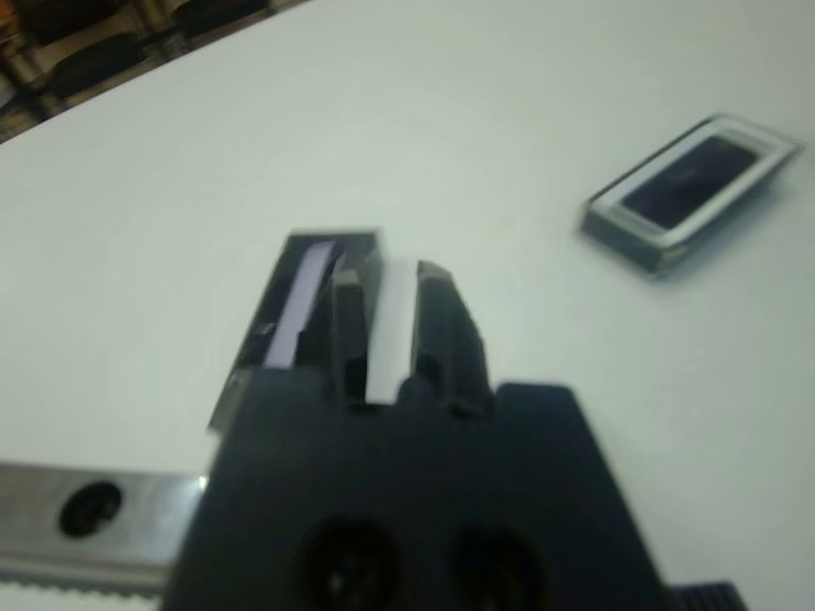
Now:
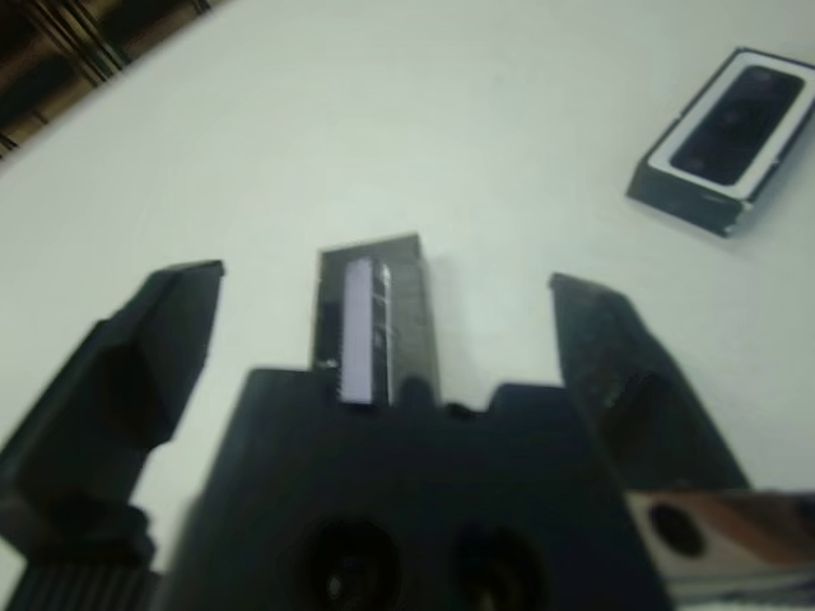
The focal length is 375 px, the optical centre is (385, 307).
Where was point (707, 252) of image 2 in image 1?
[637, 292]
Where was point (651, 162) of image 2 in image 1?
[599, 201]
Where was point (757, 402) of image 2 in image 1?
[647, 438]
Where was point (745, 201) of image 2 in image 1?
[677, 247]
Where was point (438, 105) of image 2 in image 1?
[434, 124]
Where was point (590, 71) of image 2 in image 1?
[577, 118]
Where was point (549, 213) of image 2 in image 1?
[503, 233]
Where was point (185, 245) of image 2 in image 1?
[174, 205]
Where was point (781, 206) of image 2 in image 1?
[722, 263]
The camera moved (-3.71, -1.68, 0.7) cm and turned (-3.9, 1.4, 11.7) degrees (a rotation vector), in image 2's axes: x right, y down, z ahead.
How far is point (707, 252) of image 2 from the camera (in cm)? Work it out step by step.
In image 1: (637, 292)
Lens distortion: small
With the camera's turn undone = (637, 292) rotated by (3.9, -1.4, -11.7) degrees = (616, 217)
Disparity in x = 616 - 707 = -91 px
Pixels from centre = 616 - 385 = 231 px
Depth = (focal length × move right - pixels from centre × move ahead) / disparity = (375 × (-3.71) - 231 × 0.7) / (-91) = (-1391.25 - 161.7) / (-91) = -1552.95 / (-91) = 17.1 cm
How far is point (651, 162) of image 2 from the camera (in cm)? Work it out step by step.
In image 1: (599, 201)
Lens distortion: small
With the camera's turn undone = (599, 201) rotated by (3.9, -1.4, -11.7) degrees = (564, 133)
Disparity in x = 564 - 651 = -87 px
Pixels from centre = 564 - 385 = 179 px
Depth = (focal length × move right - pixels from centre × move ahead) / disparity = (375 × (-3.71) - 179 × 0.7) / (-87) = (-1391.25 - 125.3) / (-87) = -1516.55 / (-87) = 17.4 cm
